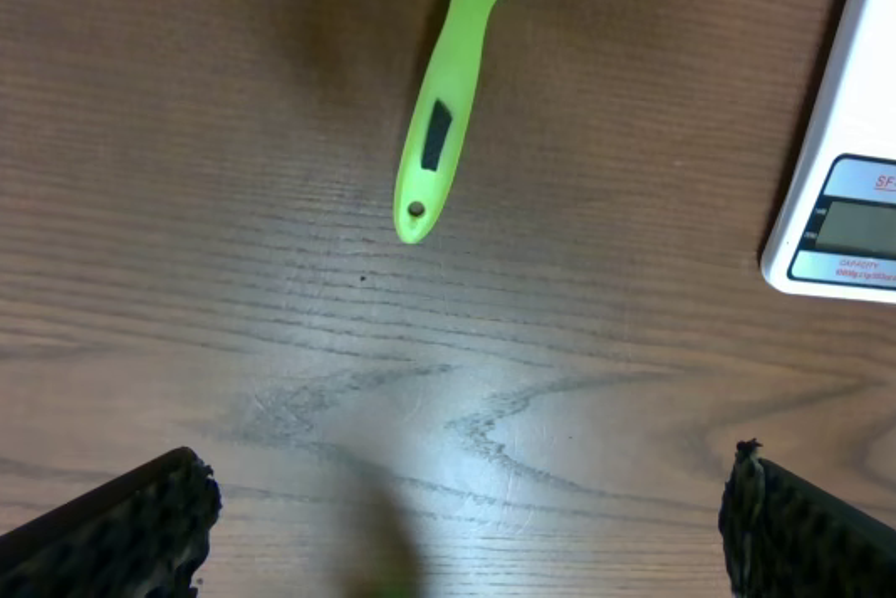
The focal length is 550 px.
So is the white scale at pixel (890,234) left of the fingers, or right of them?
(A) left
(B) right
(B)

What's the forward offset of the white scale from the fingertips along the tool axis?
(A) 37 centimetres
(B) 24 centimetres
(C) 15 centimetres
(D) 59 centimetres
(C)

